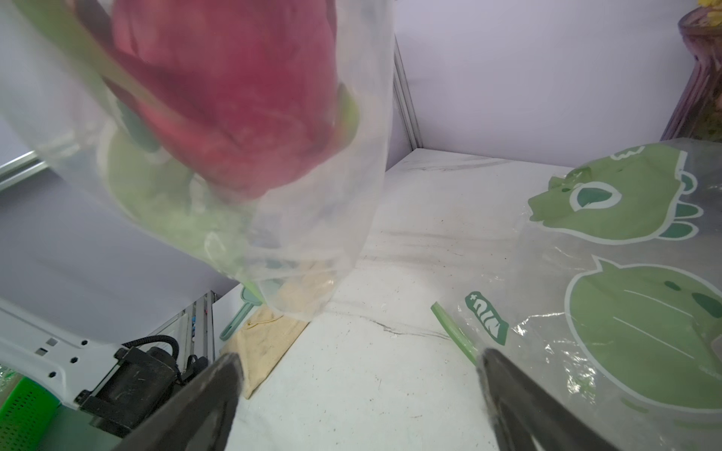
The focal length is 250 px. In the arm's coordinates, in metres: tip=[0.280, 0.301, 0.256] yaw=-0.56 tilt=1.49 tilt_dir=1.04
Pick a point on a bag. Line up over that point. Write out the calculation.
Bag: pixel (547, 375)
Spot straight below the gripper: below the image
Offset right in the image ≈ 0.105 m
Offset up in the image ≈ 0.064 m
Image right, in the arm's axes = (cos(yaw), sin(yaw)) = (cos(-0.56), sin(-0.56)) = (0.847, -0.531)
Image up, in the arm's axes = (-sin(yaw), cos(yaw)) = (0.531, 0.847)
Move = offset right * image right + offset up * image up = 0.105 * (0.847, -0.531) + 0.064 * (0.531, 0.847) = (0.123, -0.002) m
Target = tip + move = (0.280, 0.301) + (0.123, -0.002) = (0.403, 0.299) m
Distance to move = sqrt(0.123^2 + (-0.002)^2) = 0.123 m
Lined up before the move (within 0.02 m)? 0.123 >= 0.02, so no
